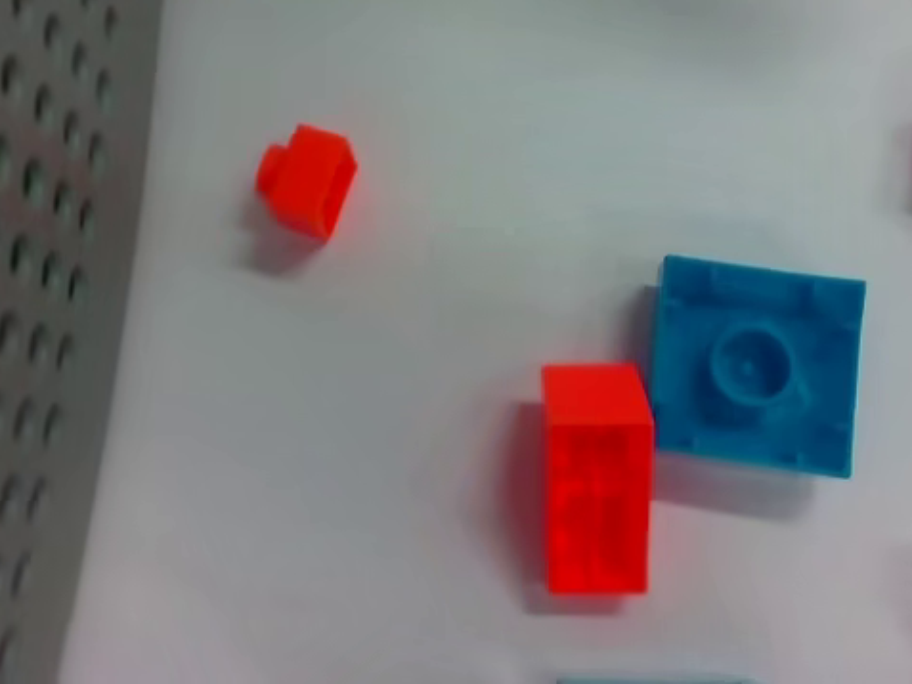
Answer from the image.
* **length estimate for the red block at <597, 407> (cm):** 3.5
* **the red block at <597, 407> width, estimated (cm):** 1.6
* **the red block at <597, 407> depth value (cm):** 17.9
